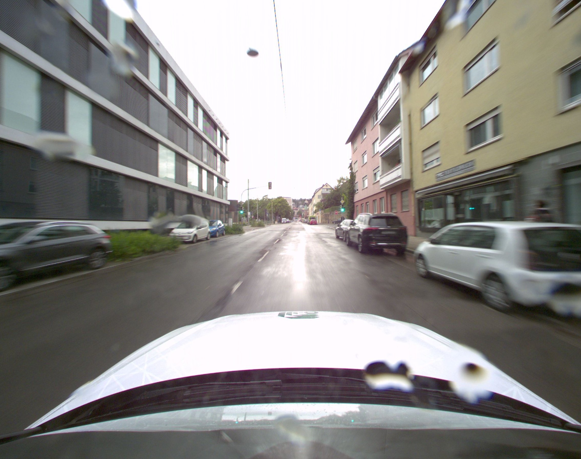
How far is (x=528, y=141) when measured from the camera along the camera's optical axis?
8040 mm

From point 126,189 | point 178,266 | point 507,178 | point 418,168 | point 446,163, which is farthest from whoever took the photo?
point 126,189

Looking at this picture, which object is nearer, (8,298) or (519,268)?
(519,268)

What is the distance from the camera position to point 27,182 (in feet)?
35.1

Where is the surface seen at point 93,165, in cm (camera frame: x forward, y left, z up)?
(1396, 1109, 359)

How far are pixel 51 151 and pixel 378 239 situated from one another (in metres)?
15.3

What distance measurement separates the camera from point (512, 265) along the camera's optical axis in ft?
12.7

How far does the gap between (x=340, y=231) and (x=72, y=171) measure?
1590 cm

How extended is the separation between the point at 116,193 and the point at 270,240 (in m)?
10.3

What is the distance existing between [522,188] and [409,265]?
497 centimetres

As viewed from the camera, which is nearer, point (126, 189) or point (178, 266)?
point (178, 266)

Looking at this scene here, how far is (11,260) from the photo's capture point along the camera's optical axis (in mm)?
5998

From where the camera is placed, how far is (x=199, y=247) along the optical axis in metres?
14.4

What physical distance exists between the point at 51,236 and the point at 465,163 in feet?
51.2

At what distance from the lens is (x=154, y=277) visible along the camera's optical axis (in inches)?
264

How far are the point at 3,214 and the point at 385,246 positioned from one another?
1539 cm

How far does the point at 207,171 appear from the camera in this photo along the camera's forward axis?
31693 millimetres

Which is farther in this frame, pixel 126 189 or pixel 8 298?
pixel 126 189

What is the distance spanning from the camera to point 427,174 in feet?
47.4

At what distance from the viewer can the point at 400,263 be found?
8.41 meters

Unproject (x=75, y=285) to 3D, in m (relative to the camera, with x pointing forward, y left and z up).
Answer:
(6.05, 5.10, -1.31)

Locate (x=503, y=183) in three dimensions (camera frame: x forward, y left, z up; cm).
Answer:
(911, -806, 172)

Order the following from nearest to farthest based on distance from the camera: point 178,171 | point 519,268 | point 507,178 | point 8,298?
point 519,268, point 8,298, point 507,178, point 178,171
